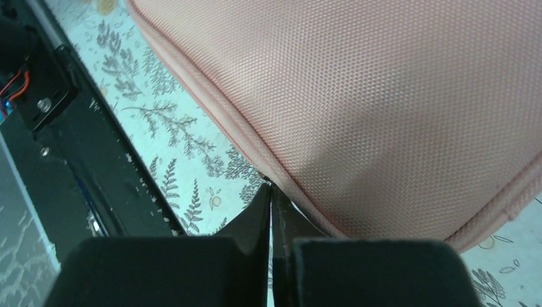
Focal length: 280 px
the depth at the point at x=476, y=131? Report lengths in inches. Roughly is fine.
4
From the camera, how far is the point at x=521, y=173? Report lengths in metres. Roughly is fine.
0.10
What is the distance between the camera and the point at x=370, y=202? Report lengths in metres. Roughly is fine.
0.11
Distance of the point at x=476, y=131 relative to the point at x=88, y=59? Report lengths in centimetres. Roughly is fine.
35
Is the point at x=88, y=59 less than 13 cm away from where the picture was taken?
No.
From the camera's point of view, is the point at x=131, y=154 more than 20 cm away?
Yes.
